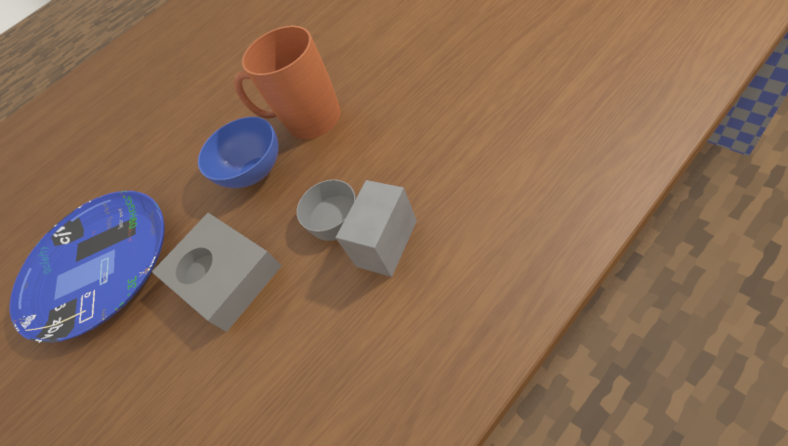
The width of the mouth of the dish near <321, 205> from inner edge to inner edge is 7cm.
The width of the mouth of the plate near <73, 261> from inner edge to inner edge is 21cm.
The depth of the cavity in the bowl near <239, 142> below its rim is 5cm.
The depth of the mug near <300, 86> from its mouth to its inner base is 11cm.
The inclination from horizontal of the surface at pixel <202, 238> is 0 degrees.
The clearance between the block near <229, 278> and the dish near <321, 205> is 5cm.
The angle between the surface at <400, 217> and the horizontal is 90 degrees.
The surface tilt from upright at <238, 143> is 36 degrees.
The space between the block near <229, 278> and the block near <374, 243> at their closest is 9cm.
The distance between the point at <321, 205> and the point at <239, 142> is 17cm.
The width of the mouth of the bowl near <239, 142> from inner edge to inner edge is 10cm.
